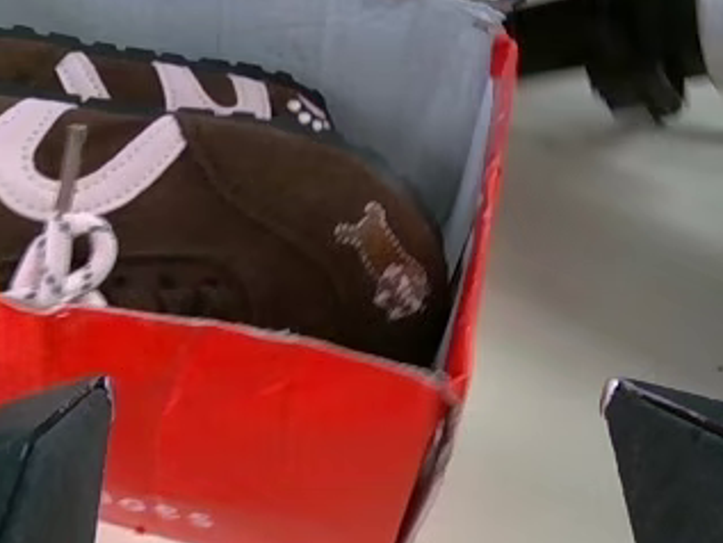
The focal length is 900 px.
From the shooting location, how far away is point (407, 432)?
169 millimetres

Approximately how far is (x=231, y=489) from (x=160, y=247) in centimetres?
5.9

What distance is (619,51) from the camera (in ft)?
1.07

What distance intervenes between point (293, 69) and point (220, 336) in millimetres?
141

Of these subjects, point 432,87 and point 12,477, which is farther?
point 432,87

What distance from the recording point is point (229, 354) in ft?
0.53

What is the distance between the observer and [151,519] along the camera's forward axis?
0.20 m

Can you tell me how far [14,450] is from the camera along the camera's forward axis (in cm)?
7.3

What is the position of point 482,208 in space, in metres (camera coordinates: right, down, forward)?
(0.027, -0.014, 0.212)

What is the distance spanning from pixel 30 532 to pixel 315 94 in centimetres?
21.9

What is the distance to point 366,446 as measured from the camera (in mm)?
173

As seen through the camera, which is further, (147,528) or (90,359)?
(147,528)

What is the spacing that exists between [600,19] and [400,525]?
20.7cm

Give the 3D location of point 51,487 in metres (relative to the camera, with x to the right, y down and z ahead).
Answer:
(-0.027, 0.019, 0.076)

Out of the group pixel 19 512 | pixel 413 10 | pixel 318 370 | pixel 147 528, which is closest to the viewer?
pixel 19 512

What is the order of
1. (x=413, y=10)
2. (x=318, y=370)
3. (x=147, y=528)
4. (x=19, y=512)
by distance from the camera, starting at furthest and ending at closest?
(x=413, y=10) > (x=147, y=528) > (x=318, y=370) > (x=19, y=512)

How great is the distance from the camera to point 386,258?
0.718 feet

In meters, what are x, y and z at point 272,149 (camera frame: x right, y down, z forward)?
(-0.022, -0.029, 0.216)

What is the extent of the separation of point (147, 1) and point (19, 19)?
45 mm

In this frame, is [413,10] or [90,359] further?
[413,10]

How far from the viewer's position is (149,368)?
168mm

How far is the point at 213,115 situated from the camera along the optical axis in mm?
220
